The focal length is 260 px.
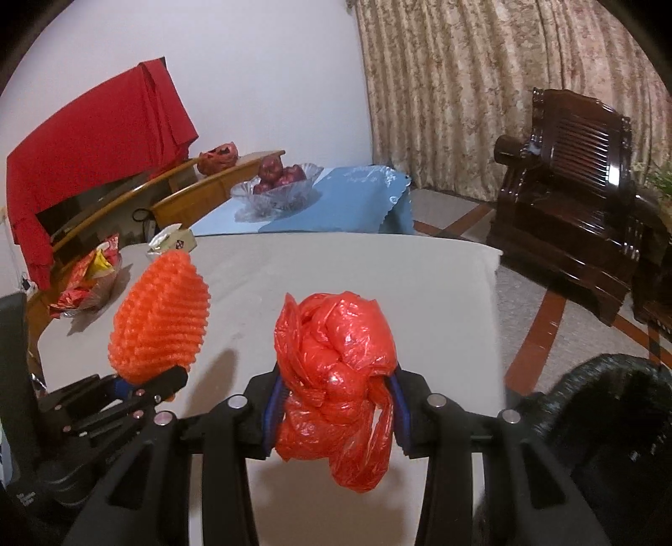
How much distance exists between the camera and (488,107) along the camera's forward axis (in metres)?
1.305

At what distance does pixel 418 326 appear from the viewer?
29.8 centimetres

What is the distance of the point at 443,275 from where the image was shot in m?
0.362

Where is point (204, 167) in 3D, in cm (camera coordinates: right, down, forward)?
(-74.5, -67.3, 121.4)

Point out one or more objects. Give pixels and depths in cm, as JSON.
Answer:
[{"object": "patterned curtain", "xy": [462, 84], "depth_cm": 132.7}, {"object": "blue cloth", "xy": [336, 202], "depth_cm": 66.4}, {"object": "crumpled red plastic bag", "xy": [336, 378], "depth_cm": 9.1}]

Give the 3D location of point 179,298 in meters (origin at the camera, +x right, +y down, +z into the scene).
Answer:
(-0.113, 0.009, 0.162)

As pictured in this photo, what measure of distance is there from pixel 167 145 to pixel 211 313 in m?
1.122

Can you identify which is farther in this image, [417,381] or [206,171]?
[206,171]

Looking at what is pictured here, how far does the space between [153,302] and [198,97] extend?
1.755m

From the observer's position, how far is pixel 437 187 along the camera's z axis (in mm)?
2045

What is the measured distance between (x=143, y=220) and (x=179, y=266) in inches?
62.23

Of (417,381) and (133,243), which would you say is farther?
(133,243)

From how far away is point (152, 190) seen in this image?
1227 millimetres

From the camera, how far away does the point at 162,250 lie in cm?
51.7

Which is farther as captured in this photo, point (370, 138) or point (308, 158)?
point (370, 138)

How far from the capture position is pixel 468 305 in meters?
0.308

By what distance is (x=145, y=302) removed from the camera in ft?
0.460

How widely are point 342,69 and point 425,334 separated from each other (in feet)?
8.085
